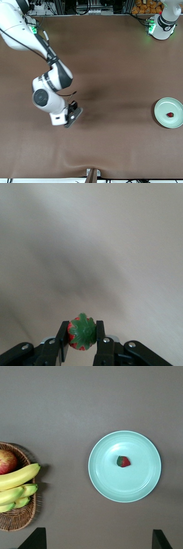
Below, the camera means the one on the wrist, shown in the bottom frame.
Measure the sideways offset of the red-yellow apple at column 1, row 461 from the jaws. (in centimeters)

Left: 28.6cm

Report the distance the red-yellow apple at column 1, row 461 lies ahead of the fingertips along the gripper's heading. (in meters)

0.327m

